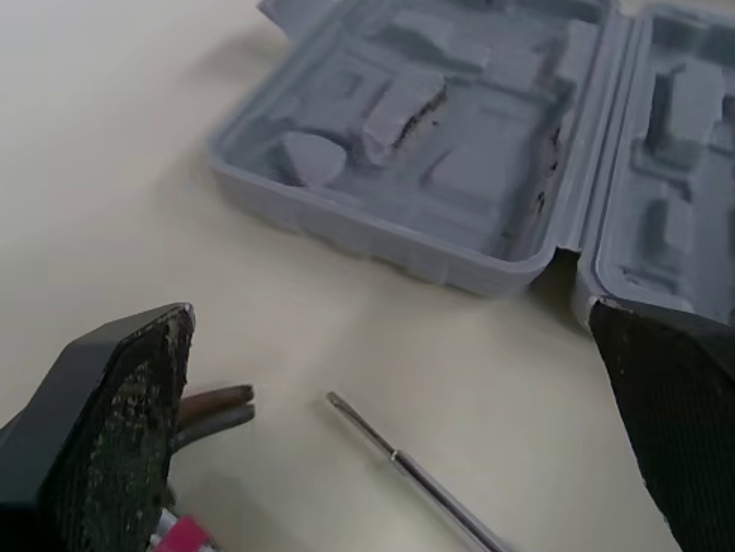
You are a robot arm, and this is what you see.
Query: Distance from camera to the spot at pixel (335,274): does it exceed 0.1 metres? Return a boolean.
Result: true
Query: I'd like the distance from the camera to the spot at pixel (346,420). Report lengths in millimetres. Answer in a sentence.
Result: From the lens, the spot at pixel (346,420) is about 160 millimetres away.
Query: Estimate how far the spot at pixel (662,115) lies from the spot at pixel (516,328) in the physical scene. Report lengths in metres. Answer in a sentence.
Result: As the crow flies, the spot at pixel (516,328) to the spot at pixel (662,115) is 0.126 metres.
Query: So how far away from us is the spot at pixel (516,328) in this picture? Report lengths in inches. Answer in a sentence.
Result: The range from the camera to the spot at pixel (516,328) is 7.2 inches.
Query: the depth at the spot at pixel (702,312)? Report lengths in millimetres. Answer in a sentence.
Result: The spot at pixel (702,312) lies at roughly 187 millimetres from the camera.
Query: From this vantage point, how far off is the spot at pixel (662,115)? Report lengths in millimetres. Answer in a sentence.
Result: From where the picture was taken, the spot at pixel (662,115) is about 245 millimetres away.
